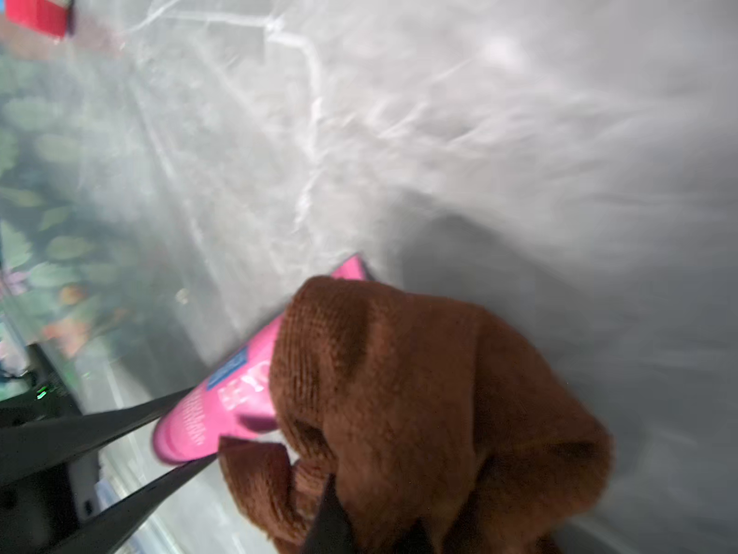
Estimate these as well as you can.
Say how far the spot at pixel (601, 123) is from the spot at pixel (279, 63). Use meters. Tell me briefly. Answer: Close to 0.105 m.
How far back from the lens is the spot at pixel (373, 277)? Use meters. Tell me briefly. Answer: 0.108 m.
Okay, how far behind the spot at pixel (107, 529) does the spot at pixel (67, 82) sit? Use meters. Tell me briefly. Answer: About 0.081 m.
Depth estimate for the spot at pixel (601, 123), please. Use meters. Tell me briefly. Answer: I'd say 0.071 m.
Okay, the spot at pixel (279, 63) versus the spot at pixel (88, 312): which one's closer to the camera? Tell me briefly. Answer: It's the spot at pixel (279, 63).
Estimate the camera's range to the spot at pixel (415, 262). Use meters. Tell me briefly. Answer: Approximately 0.099 m.
